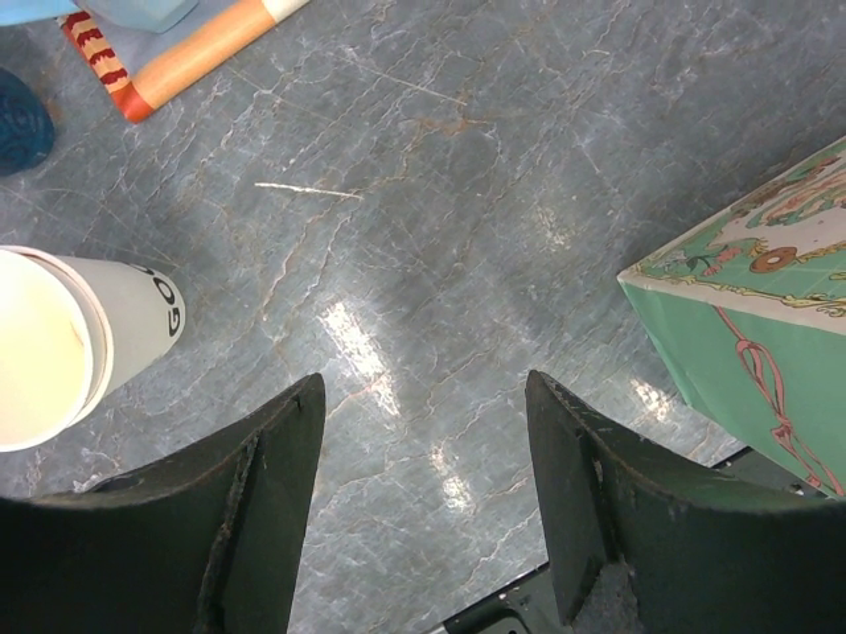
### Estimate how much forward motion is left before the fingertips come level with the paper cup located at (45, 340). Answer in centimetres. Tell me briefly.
About 5.2 cm.

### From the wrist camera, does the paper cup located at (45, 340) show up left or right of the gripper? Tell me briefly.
Pretty sure it's left.

